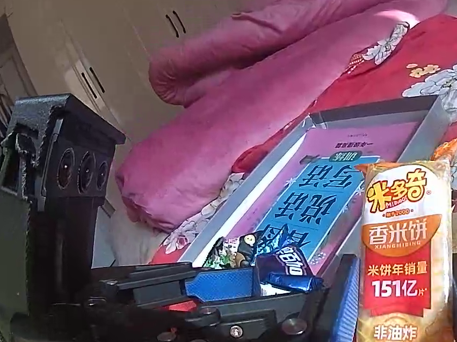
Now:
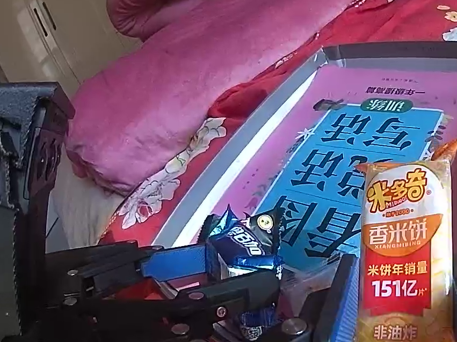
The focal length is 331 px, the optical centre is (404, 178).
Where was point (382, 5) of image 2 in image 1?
[368, 69]
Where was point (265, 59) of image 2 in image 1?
[273, 125]
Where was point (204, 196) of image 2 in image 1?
[219, 227]
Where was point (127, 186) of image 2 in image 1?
[171, 225]
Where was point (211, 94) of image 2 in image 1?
[233, 154]
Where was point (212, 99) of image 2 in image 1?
[234, 159]
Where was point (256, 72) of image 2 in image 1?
[267, 136]
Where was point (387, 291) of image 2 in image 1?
moved
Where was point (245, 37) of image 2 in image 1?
[257, 108]
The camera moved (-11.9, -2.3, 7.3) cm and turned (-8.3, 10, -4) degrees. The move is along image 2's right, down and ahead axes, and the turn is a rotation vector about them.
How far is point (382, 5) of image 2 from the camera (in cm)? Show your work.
Match in image 1: (368, 69)
Lens distortion: too large to triangulate
Depth by eye ≈ 50.2 cm
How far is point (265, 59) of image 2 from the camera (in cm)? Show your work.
Match in image 1: (273, 125)
Lens distortion: too large to triangulate
Depth by eye ≈ 41.7 cm
